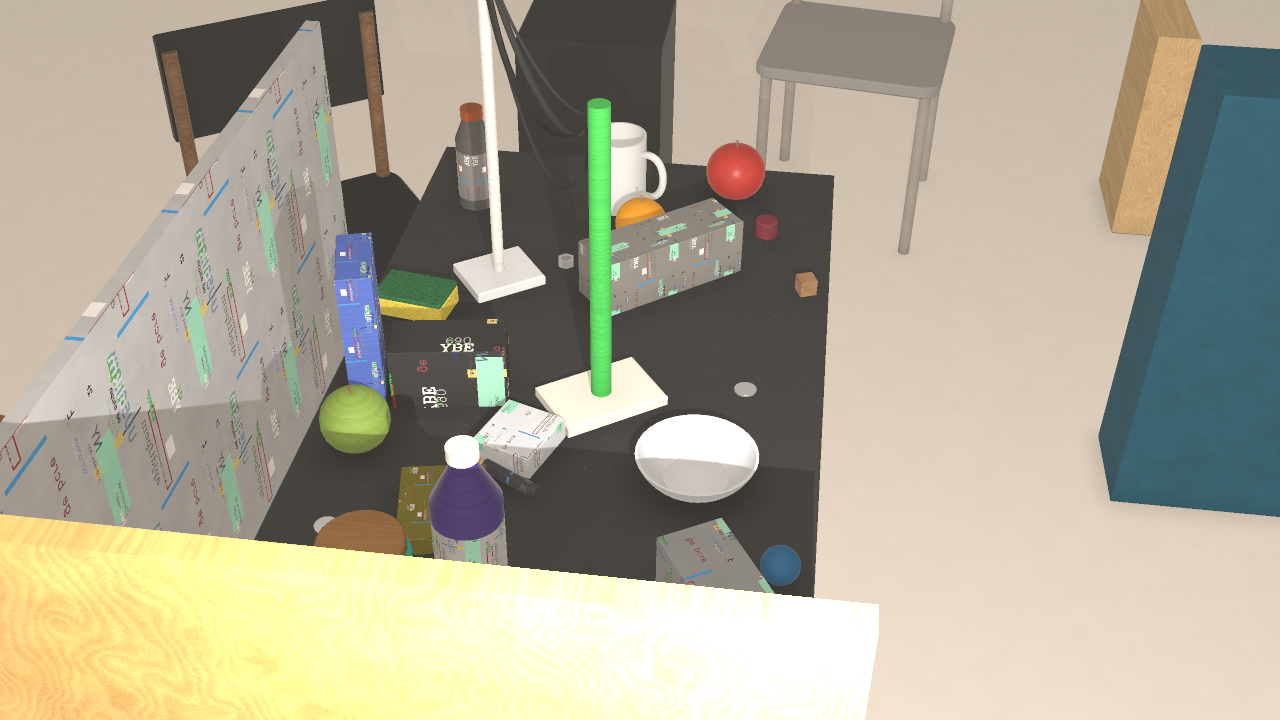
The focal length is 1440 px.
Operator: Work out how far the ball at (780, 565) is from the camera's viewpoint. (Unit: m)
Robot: 1.39
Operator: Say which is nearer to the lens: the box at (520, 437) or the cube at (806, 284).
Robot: box
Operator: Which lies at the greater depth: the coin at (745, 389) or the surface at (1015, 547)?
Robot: surface at (1015, 547)
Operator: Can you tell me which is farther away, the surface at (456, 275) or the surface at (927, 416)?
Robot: surface at (927, 416)
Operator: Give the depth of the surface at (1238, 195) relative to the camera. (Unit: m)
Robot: 2.47
